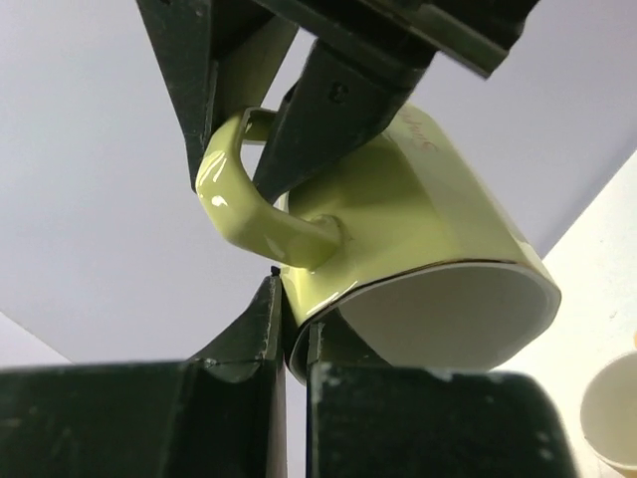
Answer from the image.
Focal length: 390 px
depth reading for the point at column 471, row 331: 152 mm
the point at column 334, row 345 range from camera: 85 mm
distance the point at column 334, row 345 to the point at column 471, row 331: 88 mm
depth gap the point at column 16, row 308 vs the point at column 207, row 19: 569 mm
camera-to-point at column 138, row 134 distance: 594 mm
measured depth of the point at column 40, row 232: 625 mm
